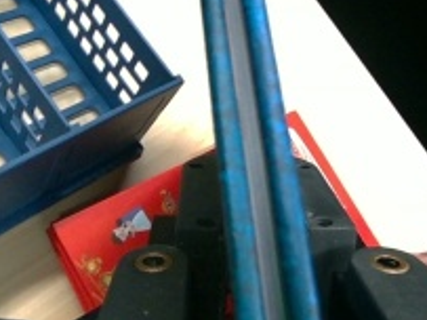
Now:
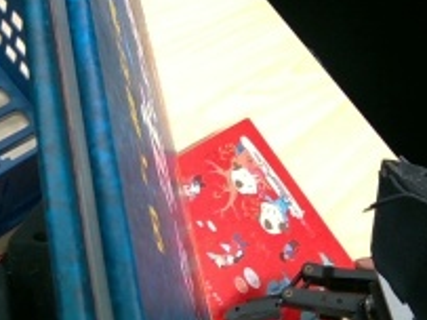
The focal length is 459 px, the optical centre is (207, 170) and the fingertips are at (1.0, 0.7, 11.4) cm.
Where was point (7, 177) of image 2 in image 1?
[73, 143]
